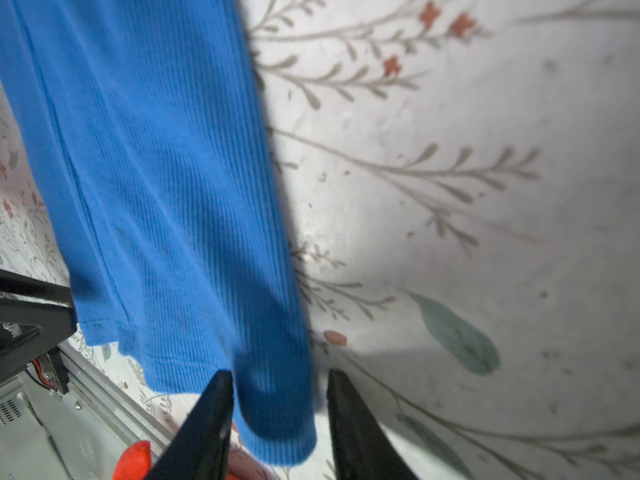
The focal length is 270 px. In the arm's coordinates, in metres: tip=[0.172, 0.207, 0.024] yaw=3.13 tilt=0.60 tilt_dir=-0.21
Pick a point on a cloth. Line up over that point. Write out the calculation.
Cloth: at (156, 166)
Where the gripper would land: (277, 386)
Offset right in the picture: about -0.051 m
Offset up in the picture: about 0.068 m
Picture right, in the arm's axes = (cos(yaw), sin(yaw)) = (cos(3.13), sin(3.13)) = (-1.000, 0.012)
Picture up, in the arm's axes = (-sin(yaw), cos(yaw)) = (-0.012, -1.000)
Move = offset right * picture right + offset up * picture up = -0.051 * (-1.000, 0.012) + 0.068 * (-0.012, -1.000) = (0.050, -0.069) m
Goal = tip + move = (0.172, 0.207) + (0.050, -0.069) = (0.222, 0.138) m
Distance to move = sqrt(0.050^2 + (-0.069)^2) = 0.085 m
Lined up before the move (within 0.02 m)? 0.085 >= 0.02, so no
